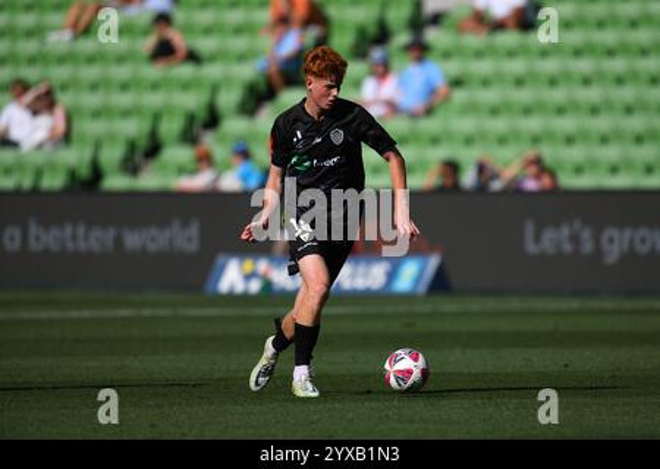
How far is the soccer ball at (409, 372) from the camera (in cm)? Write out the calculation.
Edges: (383, 369), (429, 369)
Actual span ≈ 31.8 cm
Span in pixels = 429 - 383 = 46 px
Focal length ≈ 1590 px
Distance = focal length * actual span / span in pixels = 1590 * 31.8 / 46 = 1099.2 cm
